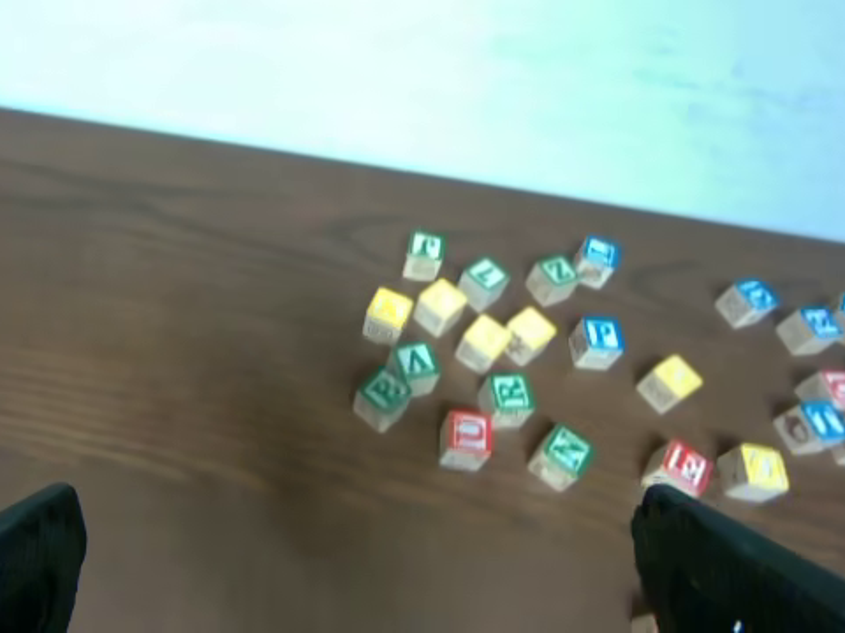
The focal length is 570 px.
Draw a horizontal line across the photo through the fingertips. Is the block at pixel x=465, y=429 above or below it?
The block at pixel x=465, y=429 appears above the fingertips in the photo.
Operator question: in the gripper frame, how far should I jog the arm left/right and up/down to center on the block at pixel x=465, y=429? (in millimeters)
Move 78 millimeters right and 174 millimeters down.
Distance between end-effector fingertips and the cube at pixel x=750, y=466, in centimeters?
43.1 centimeters in a straight line.
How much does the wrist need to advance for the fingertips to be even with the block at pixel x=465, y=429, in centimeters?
I'd say 25.4 centimeters.
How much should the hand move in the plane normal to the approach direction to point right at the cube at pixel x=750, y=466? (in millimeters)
It's 286 millimeters right and 204 millimeters down.
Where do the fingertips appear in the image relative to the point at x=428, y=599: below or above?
The fingertips appear above the point at x=428, y=599 in the image.
